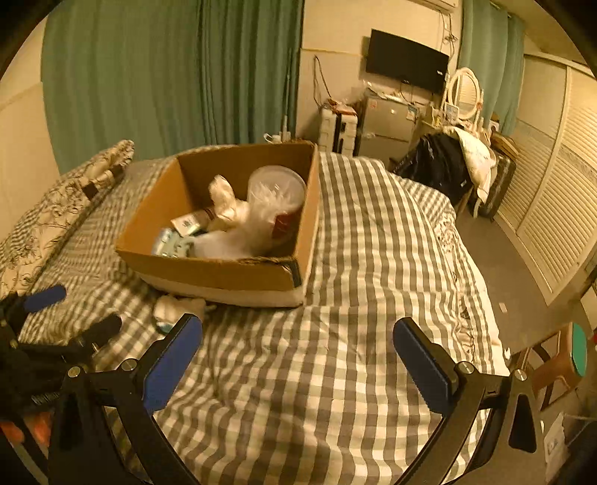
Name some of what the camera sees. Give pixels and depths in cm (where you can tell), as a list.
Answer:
- black bag (437, 168): 90.6 cm
- box (224, 272): 18.9 cm
- packet (175, 310): 23.5 cm
- stool (560, 358)
- small fridge (388, 123): 142.8 cm
- TV (407, 60)

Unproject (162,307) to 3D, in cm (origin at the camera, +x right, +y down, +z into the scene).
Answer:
(-16.2, 6.8, 23.4)

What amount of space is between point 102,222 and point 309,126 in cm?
190.2

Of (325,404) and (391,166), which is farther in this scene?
(391,166)

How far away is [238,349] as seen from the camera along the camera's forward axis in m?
0.22

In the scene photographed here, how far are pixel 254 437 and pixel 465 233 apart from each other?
6.625ft

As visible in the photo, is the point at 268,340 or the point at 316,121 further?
the point at 316,121

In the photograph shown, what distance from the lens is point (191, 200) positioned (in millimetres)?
355

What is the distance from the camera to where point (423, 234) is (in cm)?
28.4

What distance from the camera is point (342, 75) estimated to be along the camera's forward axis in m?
1.49

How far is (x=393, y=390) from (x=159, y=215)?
0.34 meters

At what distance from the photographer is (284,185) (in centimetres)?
23.5

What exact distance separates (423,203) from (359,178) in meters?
0.20

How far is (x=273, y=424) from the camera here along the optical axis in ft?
0.43

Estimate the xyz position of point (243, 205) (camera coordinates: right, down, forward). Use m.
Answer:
(-0.075, -0.062, 0.306)

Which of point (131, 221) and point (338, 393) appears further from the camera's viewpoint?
point (131, 221)

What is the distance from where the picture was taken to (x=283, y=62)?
1.51 m

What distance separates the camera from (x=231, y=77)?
5.199 ft
